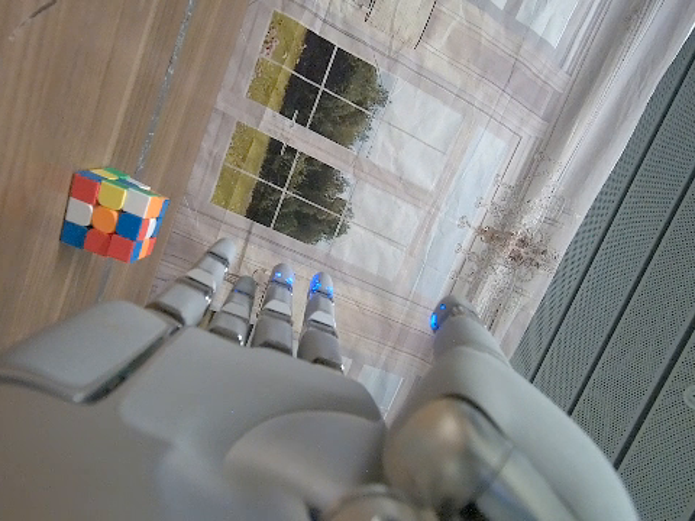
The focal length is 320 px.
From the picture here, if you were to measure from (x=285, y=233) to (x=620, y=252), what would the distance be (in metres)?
1.489

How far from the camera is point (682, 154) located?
55.69 inches

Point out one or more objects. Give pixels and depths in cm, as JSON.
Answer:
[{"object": "cube", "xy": [112, 216], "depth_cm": 23.6}]

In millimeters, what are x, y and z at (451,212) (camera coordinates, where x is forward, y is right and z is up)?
(739, 220, 97)

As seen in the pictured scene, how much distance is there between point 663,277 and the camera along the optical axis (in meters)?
1.305

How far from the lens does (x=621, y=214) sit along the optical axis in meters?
1.530

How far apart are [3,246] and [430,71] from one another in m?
0.704

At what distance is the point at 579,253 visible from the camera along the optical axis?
1.619 m

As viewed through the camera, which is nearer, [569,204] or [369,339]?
[369,339]

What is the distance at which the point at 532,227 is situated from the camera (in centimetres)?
79.7

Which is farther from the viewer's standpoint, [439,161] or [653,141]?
[653,141]

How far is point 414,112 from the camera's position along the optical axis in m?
0.677

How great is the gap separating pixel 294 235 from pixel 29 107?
501 mm

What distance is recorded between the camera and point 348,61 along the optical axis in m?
0.630

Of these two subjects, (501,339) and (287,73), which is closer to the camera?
(287,73)

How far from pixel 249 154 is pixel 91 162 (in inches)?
15.19

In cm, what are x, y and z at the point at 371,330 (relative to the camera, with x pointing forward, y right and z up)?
(74.1, 5.0, -14.9)

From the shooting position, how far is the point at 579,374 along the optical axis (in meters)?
1.417
